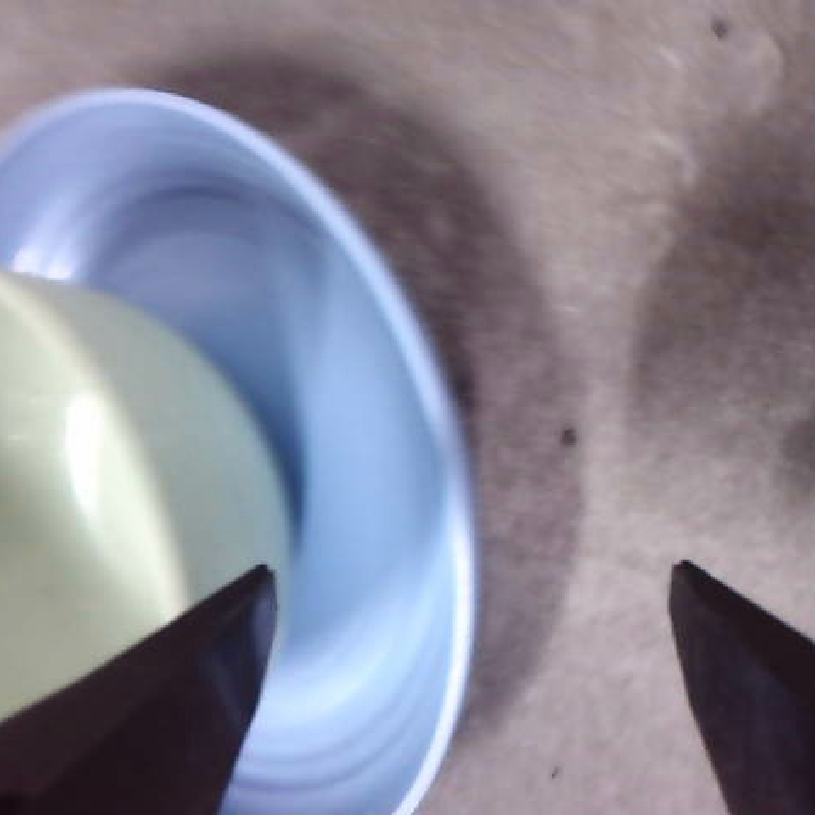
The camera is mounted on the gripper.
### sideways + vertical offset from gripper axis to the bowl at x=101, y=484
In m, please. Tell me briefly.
Go 0.109 meters to the left and 0.031 meters down.

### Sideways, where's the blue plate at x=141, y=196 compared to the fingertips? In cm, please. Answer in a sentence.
Taken left-right from the claw, the blue plate at x=141, y=196 is located 8.6 centimeters to the left.

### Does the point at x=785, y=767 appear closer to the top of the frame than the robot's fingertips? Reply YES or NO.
NO.

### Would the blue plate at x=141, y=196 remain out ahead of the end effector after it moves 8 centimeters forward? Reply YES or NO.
YES

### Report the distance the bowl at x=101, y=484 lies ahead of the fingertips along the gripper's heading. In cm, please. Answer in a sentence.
Moving straight along its axis, the tool tip reaches the level of the bowl at x=101, y=484 after 9.8 centimeters.

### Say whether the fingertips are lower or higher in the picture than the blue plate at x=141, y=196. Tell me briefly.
In the picture, the fingertips appear lower than the blue plate at x=141, y=196.

